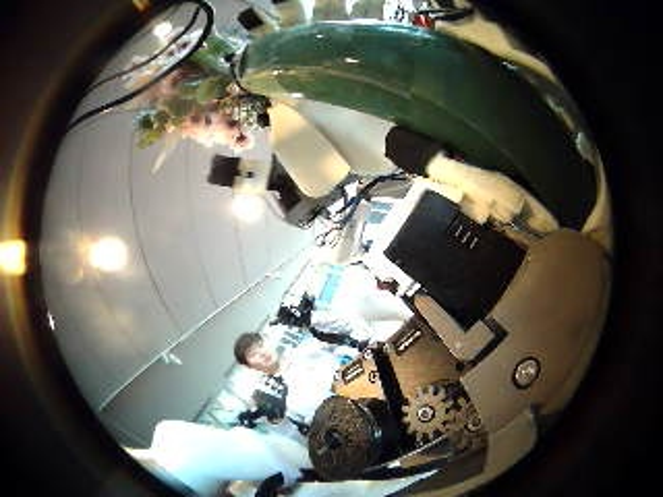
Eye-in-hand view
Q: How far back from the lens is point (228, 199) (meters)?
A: 1.580 meters
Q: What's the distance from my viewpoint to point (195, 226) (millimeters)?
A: 1266 millimeters
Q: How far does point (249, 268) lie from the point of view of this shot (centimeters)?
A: 215.2 centimeters
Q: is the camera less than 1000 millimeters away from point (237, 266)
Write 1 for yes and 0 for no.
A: 0
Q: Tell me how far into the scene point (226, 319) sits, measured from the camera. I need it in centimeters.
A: 184.2 centimeters
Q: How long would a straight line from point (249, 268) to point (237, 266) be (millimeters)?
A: 249 millimeters
